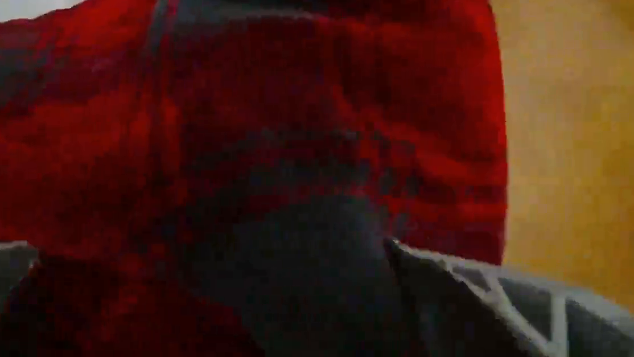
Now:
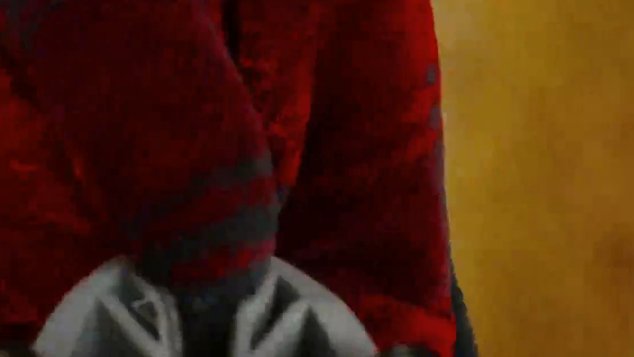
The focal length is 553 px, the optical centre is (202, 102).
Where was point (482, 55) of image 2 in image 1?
[548, 231]
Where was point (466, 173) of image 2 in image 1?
hidden
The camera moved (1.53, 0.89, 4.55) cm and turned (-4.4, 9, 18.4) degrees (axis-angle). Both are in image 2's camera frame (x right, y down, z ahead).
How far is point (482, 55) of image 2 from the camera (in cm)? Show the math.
Match in image 1: (548, 231)
Lens distortion: too large to triangulate
Depth ~ 16.3 cm
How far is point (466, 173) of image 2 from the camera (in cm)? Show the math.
Match in image 1: hidden, so can't triangulate
Depth ~ 15.6 cm
